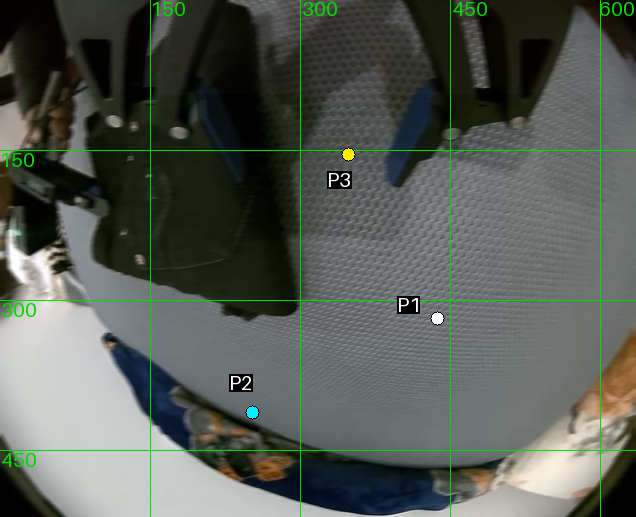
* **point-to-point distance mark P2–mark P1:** 14 in
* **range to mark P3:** 5 in
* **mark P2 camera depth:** 13 in
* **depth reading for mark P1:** 6 in
